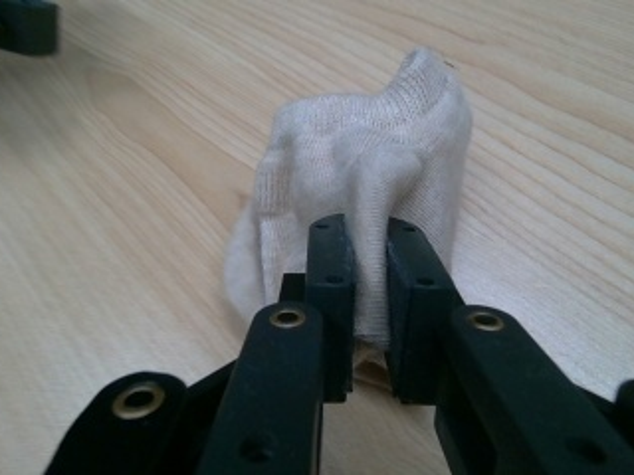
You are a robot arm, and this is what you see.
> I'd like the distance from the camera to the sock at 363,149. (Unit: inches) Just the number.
3.6
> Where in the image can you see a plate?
plate not found
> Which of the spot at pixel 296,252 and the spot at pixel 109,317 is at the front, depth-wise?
spot at pixel 296,252
